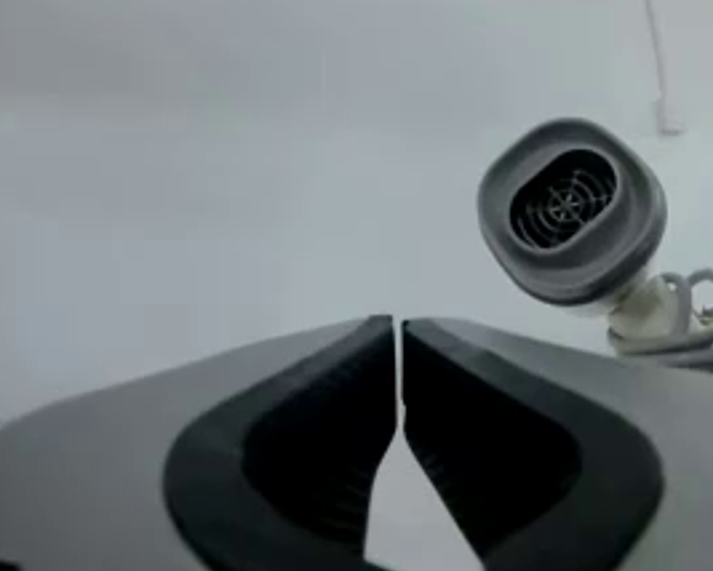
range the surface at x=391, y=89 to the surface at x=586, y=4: 60 centimeters
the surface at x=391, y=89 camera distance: 82 centimeters
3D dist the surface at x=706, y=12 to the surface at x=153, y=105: 160 centimeters
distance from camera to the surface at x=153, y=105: 85 centimeters
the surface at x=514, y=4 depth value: 78 centimeters
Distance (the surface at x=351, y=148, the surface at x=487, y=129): 32 centimeters
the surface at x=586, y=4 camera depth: 77 centimeters
